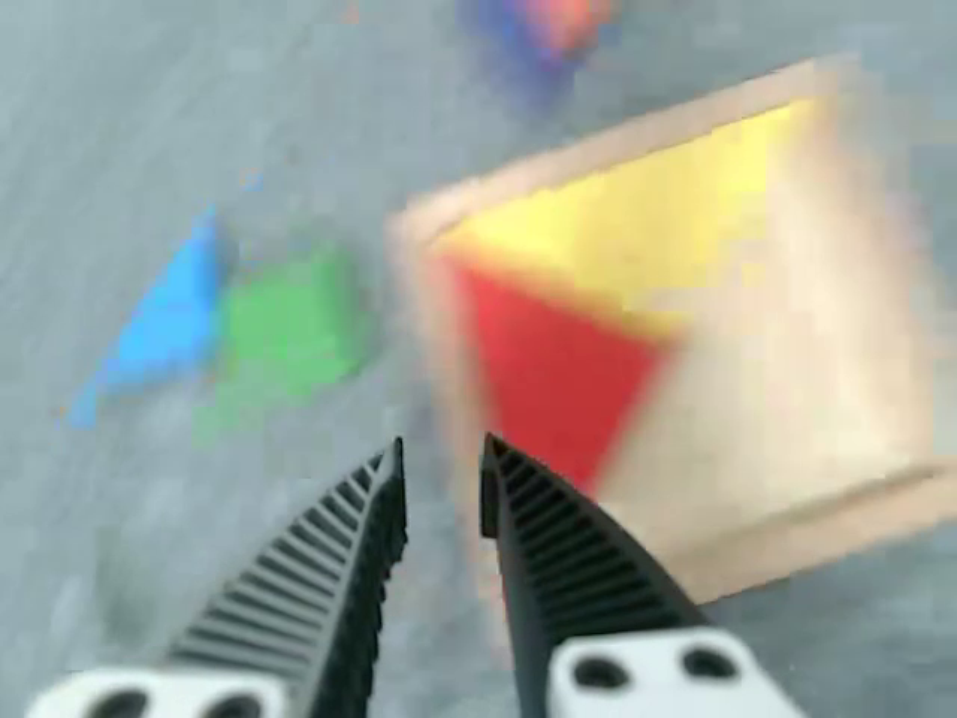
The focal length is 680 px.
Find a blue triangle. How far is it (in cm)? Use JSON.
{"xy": [166, 323], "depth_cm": 17.2}
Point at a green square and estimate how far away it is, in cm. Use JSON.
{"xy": [287, 326], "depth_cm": 17.0}
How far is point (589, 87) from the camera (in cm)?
17.1
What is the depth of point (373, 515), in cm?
10.2
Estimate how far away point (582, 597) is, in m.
0.082
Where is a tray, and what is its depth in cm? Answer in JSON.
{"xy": [809, 344], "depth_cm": 15.8}
